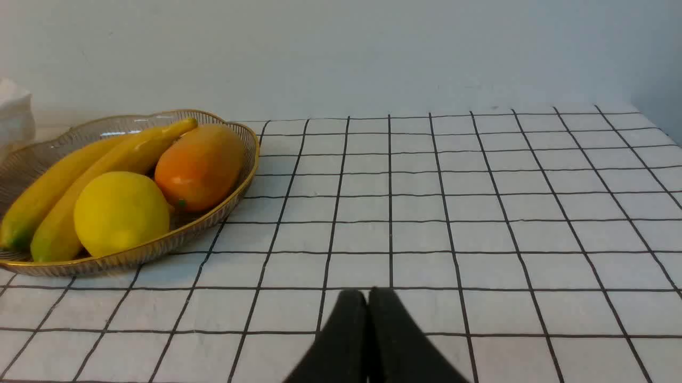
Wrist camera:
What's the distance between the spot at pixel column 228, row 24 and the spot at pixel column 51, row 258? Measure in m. 0.302
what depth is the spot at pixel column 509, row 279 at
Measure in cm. 34.4
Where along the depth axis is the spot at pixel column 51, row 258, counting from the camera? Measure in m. 0.352
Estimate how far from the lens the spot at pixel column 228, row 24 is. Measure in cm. 52.5
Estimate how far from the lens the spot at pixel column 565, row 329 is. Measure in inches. 12.0
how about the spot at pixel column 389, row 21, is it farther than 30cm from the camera yes
